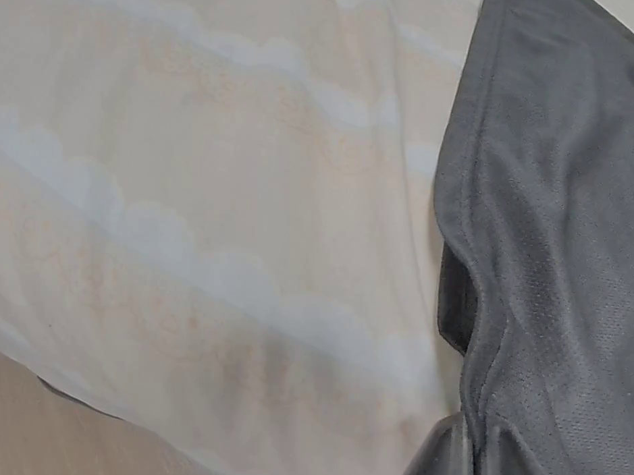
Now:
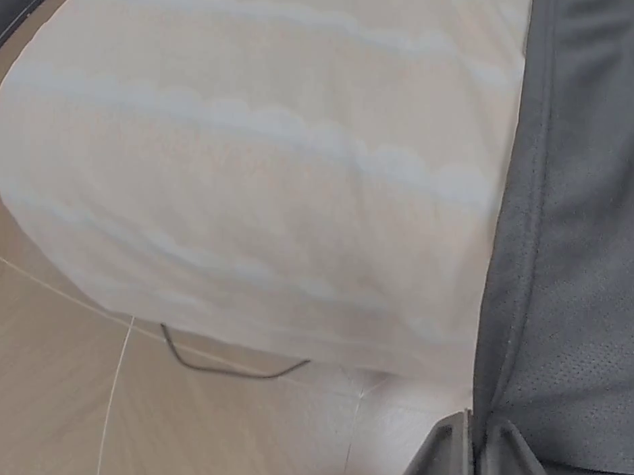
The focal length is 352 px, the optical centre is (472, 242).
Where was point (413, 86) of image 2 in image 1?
[224, 116]
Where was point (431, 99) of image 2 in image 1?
[240, 138]
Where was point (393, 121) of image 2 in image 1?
[173, 167]
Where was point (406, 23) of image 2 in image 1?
[260, 29]
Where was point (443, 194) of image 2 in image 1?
[209, 293]
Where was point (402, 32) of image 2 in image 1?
[248, 39]
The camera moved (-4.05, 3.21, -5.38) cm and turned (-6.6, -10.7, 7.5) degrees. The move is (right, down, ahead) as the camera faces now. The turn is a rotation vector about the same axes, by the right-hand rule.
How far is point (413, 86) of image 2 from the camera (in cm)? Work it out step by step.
In image 1: (224, 116)
Lens distortion: too large to triangulate
Estimated depth ≈ 16.2 cm
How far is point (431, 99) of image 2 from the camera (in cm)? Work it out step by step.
In image 1: (240, 138)
Lens distortion: too large to triangulate
Estimated depth ≈ 16.1 cm
